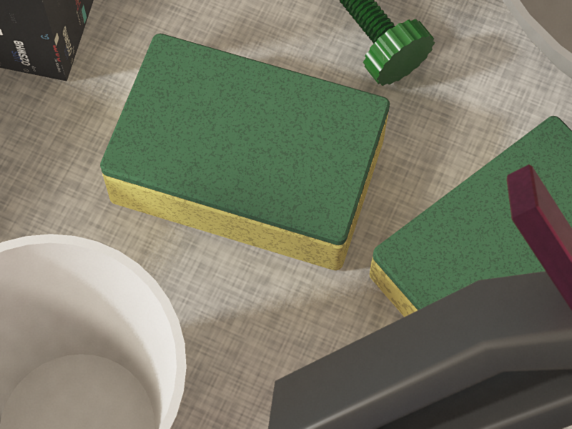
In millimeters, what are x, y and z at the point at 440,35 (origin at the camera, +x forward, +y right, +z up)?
(544, 64, 75)

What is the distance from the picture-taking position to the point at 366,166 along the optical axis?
484 mm

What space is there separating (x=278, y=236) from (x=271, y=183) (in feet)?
0.07

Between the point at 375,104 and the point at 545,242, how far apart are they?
242 mm

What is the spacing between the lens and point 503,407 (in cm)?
27.9

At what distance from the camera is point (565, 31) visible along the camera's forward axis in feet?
1.75

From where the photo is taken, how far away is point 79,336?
1.550 ft

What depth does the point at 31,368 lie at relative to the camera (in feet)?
1.58

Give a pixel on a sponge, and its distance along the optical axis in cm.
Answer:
(246, 150), 48.6 cm

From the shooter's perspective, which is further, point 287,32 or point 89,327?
point 287,32

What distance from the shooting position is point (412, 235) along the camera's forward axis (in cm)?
48.1

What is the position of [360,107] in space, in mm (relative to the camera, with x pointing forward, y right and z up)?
(493, 28, 41)

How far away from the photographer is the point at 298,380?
30.0cm

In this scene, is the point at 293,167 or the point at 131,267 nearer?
the point at 131,267

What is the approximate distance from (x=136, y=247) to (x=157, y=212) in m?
0.02

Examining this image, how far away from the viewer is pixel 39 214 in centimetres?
51.1

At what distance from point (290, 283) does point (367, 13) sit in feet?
0.38

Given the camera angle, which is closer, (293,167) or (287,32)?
(293,167)
